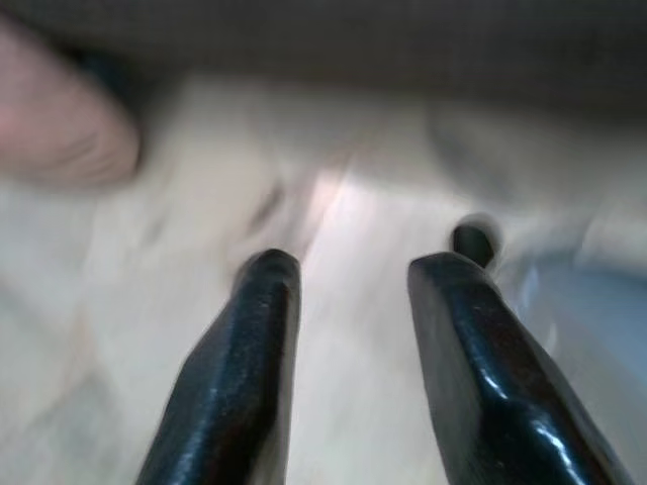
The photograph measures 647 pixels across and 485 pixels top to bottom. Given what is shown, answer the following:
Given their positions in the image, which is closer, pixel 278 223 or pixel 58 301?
pixel 278 223

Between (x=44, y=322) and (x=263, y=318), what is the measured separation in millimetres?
910

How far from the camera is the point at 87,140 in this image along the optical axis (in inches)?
23.79

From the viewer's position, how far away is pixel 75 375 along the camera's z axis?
768mm

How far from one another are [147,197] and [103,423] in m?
0.422

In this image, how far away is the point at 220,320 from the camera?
0.225ft

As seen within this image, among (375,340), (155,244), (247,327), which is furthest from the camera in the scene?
(155,244)

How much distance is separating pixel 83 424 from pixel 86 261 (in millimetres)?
303

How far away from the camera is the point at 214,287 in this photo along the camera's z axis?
27.06 inches

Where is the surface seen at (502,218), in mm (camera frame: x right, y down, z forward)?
(261, -34, 598)

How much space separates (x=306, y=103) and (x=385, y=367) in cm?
46.2

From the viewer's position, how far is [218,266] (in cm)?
69.2

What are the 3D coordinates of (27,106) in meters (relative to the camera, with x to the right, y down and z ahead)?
(-0.367, -0.167, 0.503)

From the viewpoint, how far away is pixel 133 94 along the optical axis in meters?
0.809

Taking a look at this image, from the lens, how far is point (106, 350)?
752mm

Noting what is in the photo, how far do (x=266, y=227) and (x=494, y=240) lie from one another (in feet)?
1.169

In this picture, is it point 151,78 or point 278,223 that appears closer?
point 278,223

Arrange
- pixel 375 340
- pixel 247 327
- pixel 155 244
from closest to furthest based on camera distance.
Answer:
pixel 247 327
pixel 375 340
pixel 155 244

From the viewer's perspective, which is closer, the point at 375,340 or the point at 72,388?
the point at 375,340

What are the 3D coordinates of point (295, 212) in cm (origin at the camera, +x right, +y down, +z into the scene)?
(-4.8, -4.8, 67.1)

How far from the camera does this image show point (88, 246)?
779mm

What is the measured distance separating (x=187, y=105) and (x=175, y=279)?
1.119ft

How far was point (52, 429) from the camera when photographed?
2.527 ft
